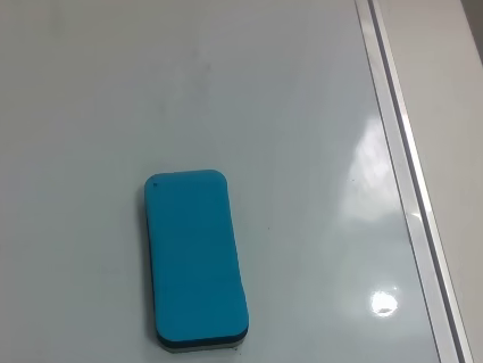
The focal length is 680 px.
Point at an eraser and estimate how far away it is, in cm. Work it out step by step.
Location: (196, 258)
Endpoints: (150, 264), (237, 256)
Apparent size = √((237 - 150)² + (264 - 256)²) = 87 px
True size ≈ 5.5 cm
Distance = focal length · true size / apparent size = 680 · 5.5 / 87 = 43.0 cm
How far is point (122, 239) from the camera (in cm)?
43.5
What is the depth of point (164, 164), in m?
0.472
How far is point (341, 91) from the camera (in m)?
0.520
